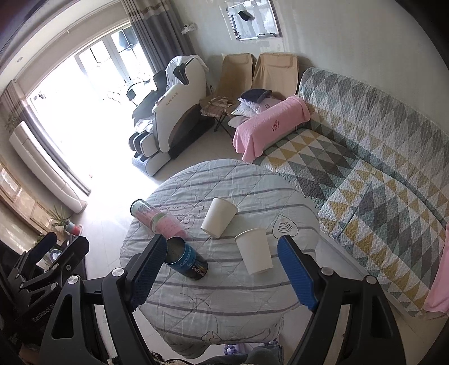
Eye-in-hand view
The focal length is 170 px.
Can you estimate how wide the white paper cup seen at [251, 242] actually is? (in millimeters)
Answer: About 59 millimeters across.
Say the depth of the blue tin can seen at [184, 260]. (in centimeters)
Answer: The blue tin can seen at [184, 260] sits about 32 centimeters away.
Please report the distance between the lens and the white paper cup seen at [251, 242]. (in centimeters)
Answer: That's 34 centimeters.
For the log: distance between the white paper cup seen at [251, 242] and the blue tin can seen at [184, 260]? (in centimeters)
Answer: Looks like 14 centimeters.
